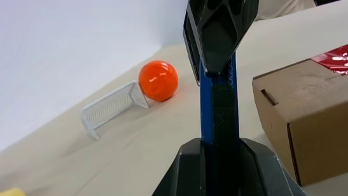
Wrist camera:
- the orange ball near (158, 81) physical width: 6.8 cm.
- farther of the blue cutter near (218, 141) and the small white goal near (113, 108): The small white goal.
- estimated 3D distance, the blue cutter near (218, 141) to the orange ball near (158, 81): 35.6 cm.
